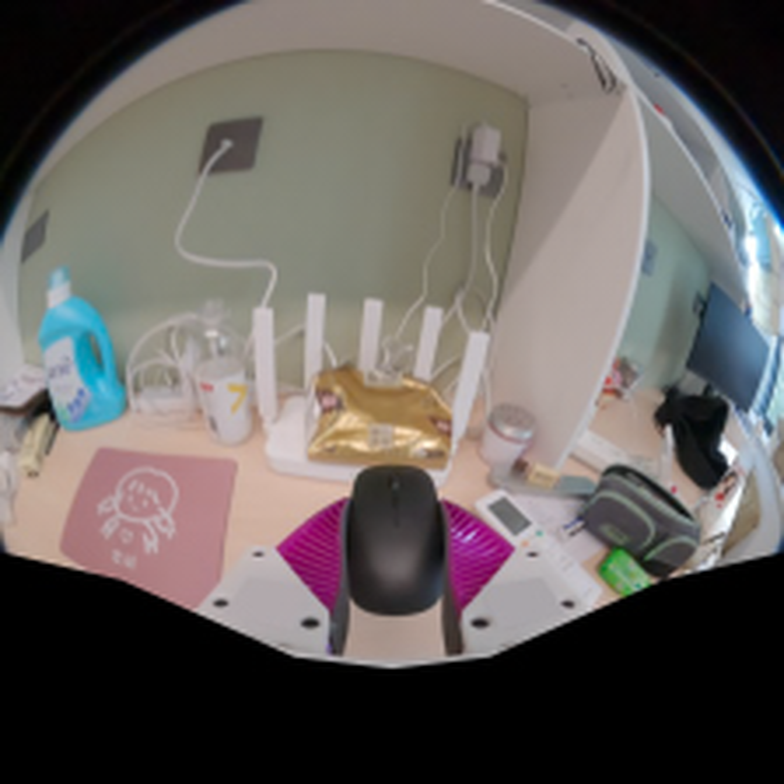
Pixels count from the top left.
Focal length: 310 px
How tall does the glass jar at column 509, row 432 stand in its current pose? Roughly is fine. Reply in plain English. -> In this pose, the height of the glass jar at column 509, row 432 is 7 centimeters.
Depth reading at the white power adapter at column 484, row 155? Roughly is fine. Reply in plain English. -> The camera is separated from the white power adapter at column 484, row 155 by 33 centimeters.
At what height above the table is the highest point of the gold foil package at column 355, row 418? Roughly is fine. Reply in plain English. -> The top of the gold foil package at column 355, row 418 is 12 centimeters above the table.
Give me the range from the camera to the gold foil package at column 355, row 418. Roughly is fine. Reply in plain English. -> The gold foil package at column 355, row 418 sits 33 centimeters from the camera.
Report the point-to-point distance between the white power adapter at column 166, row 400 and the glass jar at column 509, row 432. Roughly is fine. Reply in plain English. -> The distance from the white power adapter at column 166, row 400 to the glass jar at column 509, row 432 is 51 centimeters.
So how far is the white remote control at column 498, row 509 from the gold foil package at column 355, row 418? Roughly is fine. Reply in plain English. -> The actual distance between the white remote control at column 498, row 509 and the gold foil package at column 355, row 418 is close to 19 centimeters.
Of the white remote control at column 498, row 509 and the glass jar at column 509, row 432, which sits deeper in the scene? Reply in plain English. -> Of the pair the white remote control at column 498, row 509 and the glass jar at column 509, row 432, the one farther out is the glass jar.
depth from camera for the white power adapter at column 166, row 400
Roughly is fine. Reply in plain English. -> As far as I can tell, the white power adapter at column 166, row 400 is 38 centimeters from the camera.
